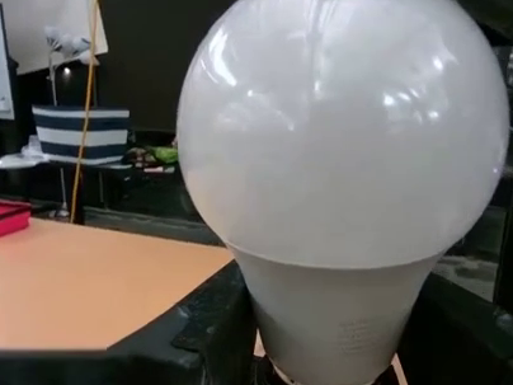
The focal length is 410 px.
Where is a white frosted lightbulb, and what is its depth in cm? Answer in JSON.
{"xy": [343, 134], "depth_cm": 5.6}
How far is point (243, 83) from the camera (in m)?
0.060
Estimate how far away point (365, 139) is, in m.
0.056
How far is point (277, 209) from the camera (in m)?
0.061
